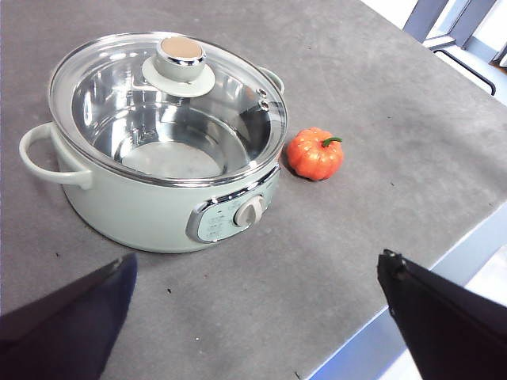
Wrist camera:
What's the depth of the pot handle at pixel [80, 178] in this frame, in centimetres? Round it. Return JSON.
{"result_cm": 32}

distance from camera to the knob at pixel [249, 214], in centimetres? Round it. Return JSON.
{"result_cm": 37}

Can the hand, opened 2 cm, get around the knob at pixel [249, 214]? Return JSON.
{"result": false}

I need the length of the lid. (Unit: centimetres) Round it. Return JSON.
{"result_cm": 24}

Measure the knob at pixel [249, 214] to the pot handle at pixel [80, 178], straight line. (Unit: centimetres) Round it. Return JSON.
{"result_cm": 16}

